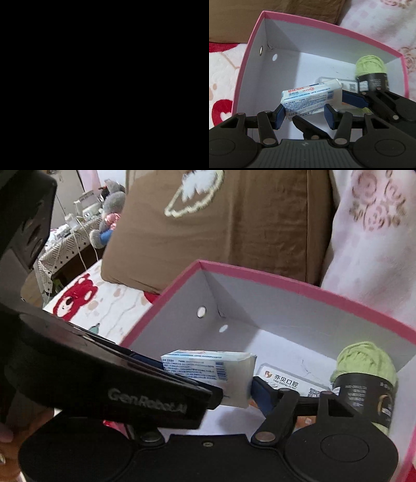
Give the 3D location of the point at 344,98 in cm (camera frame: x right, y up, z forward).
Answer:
(4.5, -2.0, 16.6)

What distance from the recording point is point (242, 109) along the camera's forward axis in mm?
138

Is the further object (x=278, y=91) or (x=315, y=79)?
(x=315, y=79)

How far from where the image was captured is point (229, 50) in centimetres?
21.0

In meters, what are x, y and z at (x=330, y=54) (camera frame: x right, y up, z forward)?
(0.039, 0.062, 0.253)

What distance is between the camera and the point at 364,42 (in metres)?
0.190

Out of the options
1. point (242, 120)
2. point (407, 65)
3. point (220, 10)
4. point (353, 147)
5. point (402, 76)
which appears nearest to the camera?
point (353, 147)

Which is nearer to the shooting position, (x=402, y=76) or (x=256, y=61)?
(x=256, y=61)

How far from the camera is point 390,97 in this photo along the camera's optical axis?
14.7cm

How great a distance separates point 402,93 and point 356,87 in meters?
0.106

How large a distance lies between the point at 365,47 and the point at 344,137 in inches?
7.42

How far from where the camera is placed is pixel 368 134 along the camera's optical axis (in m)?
0.067

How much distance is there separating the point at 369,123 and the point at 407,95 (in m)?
0.181

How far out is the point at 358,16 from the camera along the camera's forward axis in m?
0.198

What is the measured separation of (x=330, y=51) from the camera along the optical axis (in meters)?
0.238

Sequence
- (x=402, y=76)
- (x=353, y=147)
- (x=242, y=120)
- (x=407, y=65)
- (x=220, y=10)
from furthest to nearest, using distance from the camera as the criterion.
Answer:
(x=407, y=65) → (x=402, y=76) → (x=220, y=10) → (x=242, y=120) → (x=353, y=147)

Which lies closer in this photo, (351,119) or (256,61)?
(351,119)

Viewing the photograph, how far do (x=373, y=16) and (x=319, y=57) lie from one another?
146mm

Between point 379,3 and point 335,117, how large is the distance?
0.679 ft

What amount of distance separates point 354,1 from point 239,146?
27.1 centimetres

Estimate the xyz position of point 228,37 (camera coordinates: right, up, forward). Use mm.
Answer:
(-174, 96, 194)

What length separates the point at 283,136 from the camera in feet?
0.698

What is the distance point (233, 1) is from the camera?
0.139m
